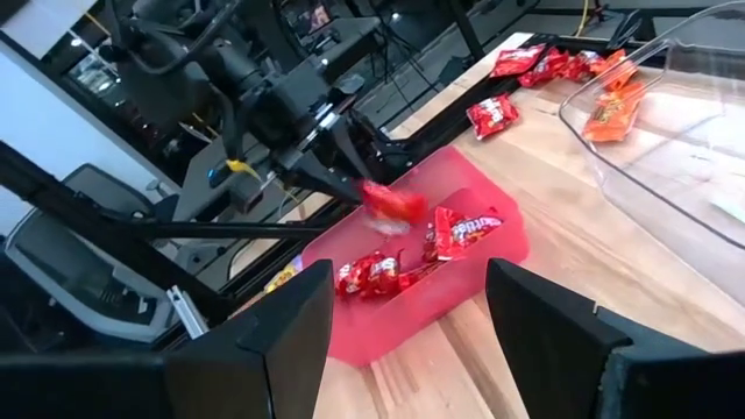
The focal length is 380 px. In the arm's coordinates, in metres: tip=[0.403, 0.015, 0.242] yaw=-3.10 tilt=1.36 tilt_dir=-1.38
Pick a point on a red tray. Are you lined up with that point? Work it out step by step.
Red tray: pixel (376, 324)
Where the gripper would land, going straight down: below the image
Error right in the image ~ -0.146 m
Error up in the image ~ 0.167 m
Image right, in the arm's axes = (cos(yaw), sin(yaw)) = (cos(-3.10), sin(-3.10)) = (-0.999, -0.042)
Image up, in the arm's axes = (-sin(yaw), cos(yaw)) = (0.042, -0.999)
Move = error right * image right + error up * image up = -0.146 * (-0.999, -0.042) + 0.167 * (0.042, -0.999) = (0.153, -0.161) m
Target = tip + move = (0.403, 0.015) + (0.153, -0.161) = (0.556, -0.146) m
Length of the move = sqrt(0.153**2 + (-0.161)**2) = 0.222 m
Lined up (within 0.02 m)? 0.222 >= 0.02, so no
